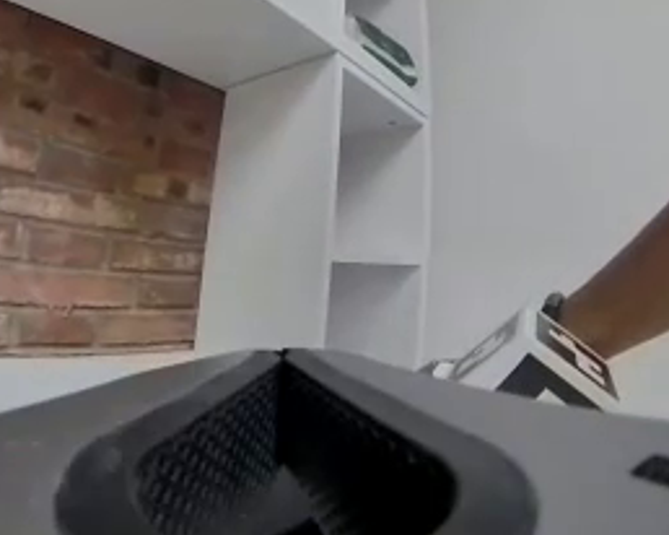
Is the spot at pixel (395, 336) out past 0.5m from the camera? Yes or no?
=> Yes.
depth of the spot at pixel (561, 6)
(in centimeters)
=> About 78.9cm.
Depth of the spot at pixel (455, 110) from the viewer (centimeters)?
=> About 96.8cm.
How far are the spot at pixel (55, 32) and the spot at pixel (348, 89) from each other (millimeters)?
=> About 452mm.
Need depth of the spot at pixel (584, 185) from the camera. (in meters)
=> About 0.807m.
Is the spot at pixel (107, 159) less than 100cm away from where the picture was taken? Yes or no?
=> Yes.
